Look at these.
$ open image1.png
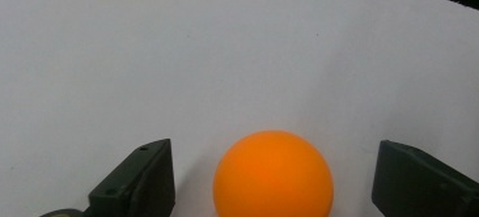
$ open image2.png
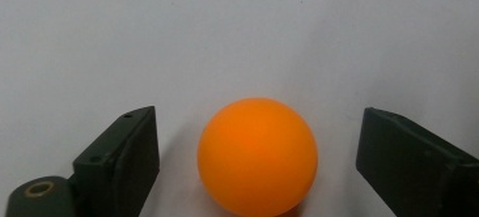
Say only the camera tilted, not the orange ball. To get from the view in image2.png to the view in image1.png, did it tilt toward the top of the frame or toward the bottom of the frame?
toward the top of the frame
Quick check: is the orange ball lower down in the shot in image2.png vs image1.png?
no
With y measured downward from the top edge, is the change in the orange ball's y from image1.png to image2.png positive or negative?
negative
